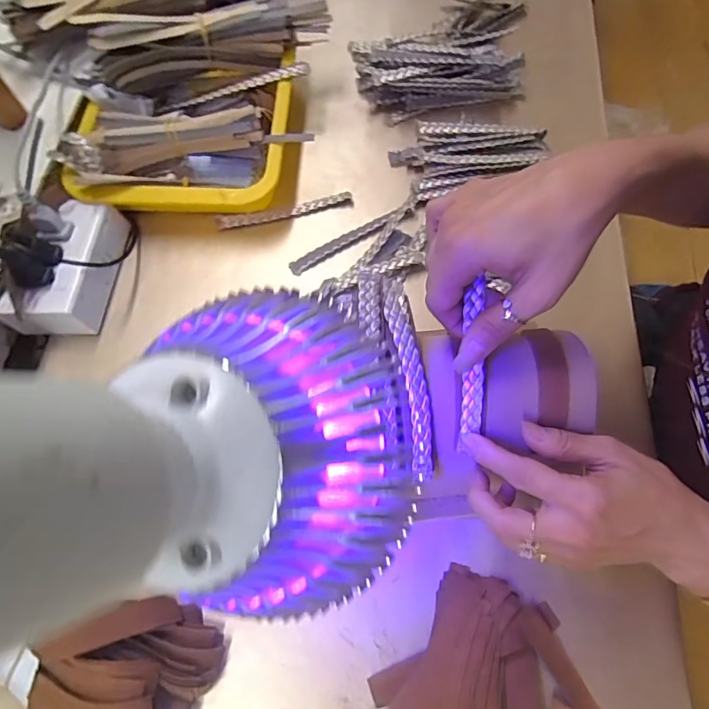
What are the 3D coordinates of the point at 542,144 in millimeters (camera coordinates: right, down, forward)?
(198, -219, 485)

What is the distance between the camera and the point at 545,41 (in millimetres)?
565

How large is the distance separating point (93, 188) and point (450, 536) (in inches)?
17.03

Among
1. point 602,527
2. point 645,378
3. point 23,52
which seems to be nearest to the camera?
point 602,527

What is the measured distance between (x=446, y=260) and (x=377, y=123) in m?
0.34

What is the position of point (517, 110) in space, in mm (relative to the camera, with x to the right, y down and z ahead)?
(187, -276, 531)

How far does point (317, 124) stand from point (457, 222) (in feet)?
1.14

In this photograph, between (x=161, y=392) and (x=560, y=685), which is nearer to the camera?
(x=161, y=392)

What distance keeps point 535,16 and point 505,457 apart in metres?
0.60

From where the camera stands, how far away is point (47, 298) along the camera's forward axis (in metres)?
0.43

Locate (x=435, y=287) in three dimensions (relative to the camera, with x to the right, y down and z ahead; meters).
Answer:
(0.047, -0.038, 0.264)

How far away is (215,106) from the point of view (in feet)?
1.74

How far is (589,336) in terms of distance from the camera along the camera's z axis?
41.9 centimetres

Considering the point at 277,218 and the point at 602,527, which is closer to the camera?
the point at 602,527

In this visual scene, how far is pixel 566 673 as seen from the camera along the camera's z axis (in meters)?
0.31

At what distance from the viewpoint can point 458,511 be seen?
35.1cm

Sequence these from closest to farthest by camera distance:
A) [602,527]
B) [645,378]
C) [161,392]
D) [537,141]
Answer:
[161,392] < [602,527] < [645,378] < [537,141]

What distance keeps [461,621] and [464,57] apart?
529 mm

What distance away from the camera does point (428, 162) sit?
1.574 feet

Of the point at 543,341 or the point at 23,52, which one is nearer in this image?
the point at 543,341

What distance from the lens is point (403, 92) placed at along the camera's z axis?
518mm

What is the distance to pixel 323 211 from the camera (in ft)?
1.61

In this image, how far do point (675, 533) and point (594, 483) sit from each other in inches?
2.32
